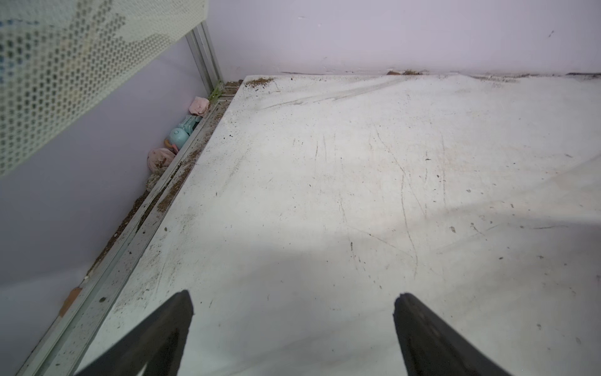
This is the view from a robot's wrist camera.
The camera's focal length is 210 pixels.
Q1. Please identify which of the spot at (154, 194) and the spot at (398, 213) is nearest the camera. Use a full sentence.
A1. Between the spot at (398, 213) and the spot at (154, 194), the nearer to the camera turns out to be the spot at (398, 213).

Q2. Which of the spot at (209, 93) and the spot at (214, 258) is the camera farther from? Use a full sentence.
A2. Out of the spot at (209, 93) and the spot at (214, 258), the one further from the camera is the spot at (209, 93).

Q3. What's farther from the viewpoint: the spot at (257, 55) or the spot at (90, 201)? Use a full sentence.
A3. Between the spot at (257, 55) and the spot at (90, 201), the greater distance from the camera belongs to the spot at (257, 55).

Q4. From where this photo was taken, how far away is the spot at (397, 197)? I need it in centimetres. No need to be exact. Use a full sentence.
A4. In camera coordinates, the spot at (397, 197) has a depth of 23 centimeters.

Q5. Calculate the distance from the spot at (90, 201) to the spot at (397, 197). I need it in centimetres. No need to be exact. Use a full sentence.
A5. In the real scene, the spot at (90, 201) and the spot at (397, 197) are separated by 35 centimeters, point to point.

